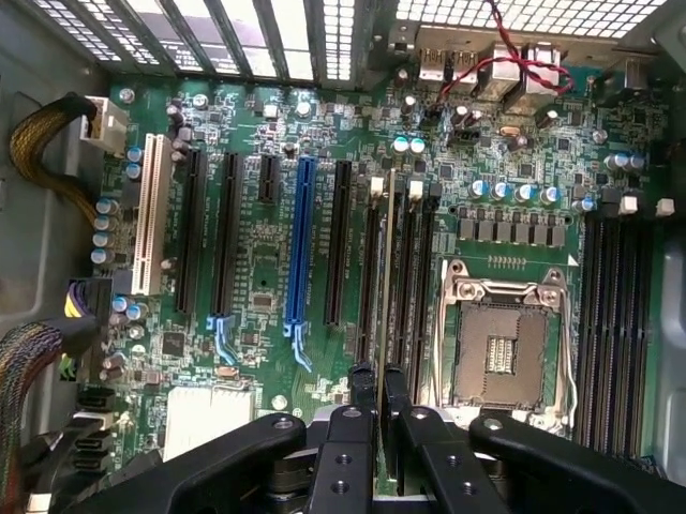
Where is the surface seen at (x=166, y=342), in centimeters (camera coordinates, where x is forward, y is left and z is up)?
(23.5, 9.8, -4.5)

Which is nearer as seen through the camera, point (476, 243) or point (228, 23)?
point (228, 23)

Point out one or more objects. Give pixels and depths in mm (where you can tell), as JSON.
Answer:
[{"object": "ram", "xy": [386, 278]}, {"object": "white latches", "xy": [375, 185], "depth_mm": 220}, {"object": "motherboard", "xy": [258, 258], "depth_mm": 238}]

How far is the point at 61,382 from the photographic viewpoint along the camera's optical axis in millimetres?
226

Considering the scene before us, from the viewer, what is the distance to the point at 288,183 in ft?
0.784

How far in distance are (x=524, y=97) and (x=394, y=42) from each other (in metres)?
0.074

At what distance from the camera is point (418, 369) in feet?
0.767

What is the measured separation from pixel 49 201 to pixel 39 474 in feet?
0.426

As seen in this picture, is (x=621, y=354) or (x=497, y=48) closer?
(x=497, y=48)

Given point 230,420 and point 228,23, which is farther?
point 230,420

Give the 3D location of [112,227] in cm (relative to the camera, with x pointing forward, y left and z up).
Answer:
(23.2, 12.8, 1.9)

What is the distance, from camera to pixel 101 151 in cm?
23.6

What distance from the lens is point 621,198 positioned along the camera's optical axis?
0.237 metres

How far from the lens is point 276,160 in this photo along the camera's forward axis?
22.9 centimetres

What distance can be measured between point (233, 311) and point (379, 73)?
159 mm

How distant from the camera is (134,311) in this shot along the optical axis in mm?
227

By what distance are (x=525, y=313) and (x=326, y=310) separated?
4.41 inches

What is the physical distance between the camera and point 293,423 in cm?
10.3
